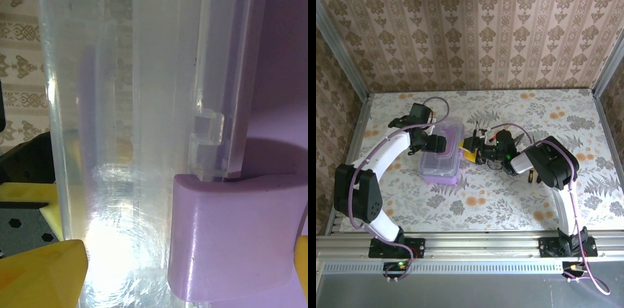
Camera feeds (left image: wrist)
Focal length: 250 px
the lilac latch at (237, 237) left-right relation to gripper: Right.
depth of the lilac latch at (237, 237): 8.5 cm.
